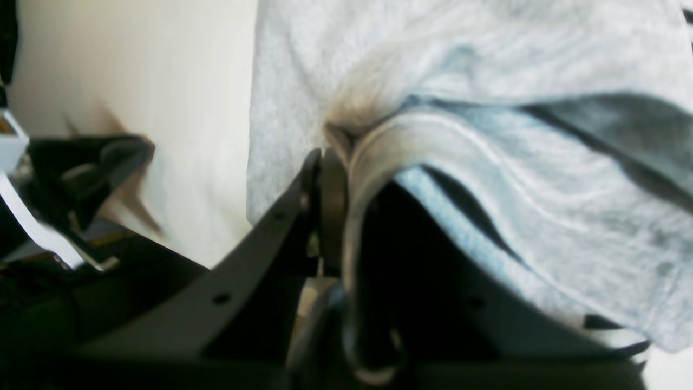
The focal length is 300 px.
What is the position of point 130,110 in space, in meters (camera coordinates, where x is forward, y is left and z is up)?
(0.309, 0.226, 0.089)

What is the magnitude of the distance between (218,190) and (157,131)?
97 millimetres

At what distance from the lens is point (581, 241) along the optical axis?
0.406ft

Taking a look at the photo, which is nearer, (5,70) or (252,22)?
(252,22)

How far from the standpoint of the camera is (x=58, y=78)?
383 mm

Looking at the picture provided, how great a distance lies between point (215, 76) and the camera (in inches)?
9.38

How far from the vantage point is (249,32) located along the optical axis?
21.3cm

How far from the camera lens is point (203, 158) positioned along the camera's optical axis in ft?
0.872

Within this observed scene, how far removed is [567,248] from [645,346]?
0.054 m

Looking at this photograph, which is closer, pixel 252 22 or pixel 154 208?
pixel 252 22

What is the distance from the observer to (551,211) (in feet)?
0.409

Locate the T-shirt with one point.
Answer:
(487,54)

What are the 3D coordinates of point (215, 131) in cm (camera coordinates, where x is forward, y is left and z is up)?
(25.0, 11.0, 5.4)

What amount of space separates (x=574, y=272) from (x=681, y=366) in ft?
0.217

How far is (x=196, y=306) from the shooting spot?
0.185 feet

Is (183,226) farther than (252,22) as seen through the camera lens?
Yes

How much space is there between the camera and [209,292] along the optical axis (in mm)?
60
